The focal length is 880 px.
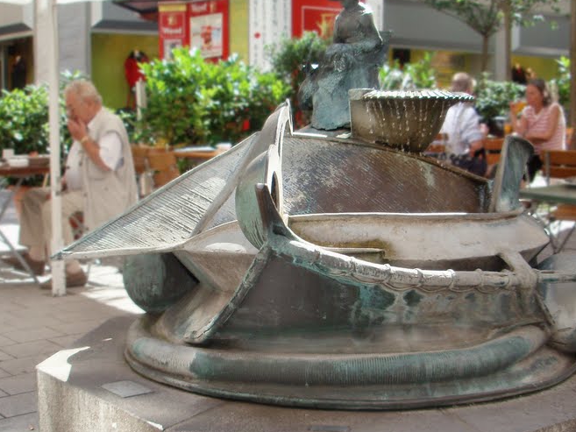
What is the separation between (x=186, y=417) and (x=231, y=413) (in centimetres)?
14

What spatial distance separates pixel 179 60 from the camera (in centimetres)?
907

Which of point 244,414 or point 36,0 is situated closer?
point 244,414

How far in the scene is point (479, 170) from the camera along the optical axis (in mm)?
8736

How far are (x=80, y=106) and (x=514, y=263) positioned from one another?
459 centimetres

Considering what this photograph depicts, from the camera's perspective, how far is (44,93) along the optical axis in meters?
9.52

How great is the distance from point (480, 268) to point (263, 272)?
805mm

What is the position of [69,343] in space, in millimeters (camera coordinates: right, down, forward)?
(-1294, 759, 5180)

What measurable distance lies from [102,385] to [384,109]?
56.1 inches

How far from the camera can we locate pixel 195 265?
3.21 meters

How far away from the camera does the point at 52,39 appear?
6.45m

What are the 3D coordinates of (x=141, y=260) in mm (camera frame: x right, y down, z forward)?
(-591, 181, 3544)

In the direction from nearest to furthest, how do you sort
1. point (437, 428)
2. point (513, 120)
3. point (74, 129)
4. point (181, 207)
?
point (437, 428) < point (181, 207) < point (74, 129) < point (513, 120)

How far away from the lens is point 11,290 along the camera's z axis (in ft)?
22.7

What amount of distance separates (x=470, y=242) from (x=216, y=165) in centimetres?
108

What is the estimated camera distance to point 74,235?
785cm

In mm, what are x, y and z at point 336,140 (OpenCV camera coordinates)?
(183, -286, 3358)

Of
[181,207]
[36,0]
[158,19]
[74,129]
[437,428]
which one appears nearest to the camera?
[437,428]

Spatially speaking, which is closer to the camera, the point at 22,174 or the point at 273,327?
the point at 273,327

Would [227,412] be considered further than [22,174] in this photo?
No

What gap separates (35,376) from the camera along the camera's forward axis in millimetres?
4544

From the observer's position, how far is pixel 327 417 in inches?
105

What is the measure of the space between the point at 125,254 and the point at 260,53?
10.7 meters
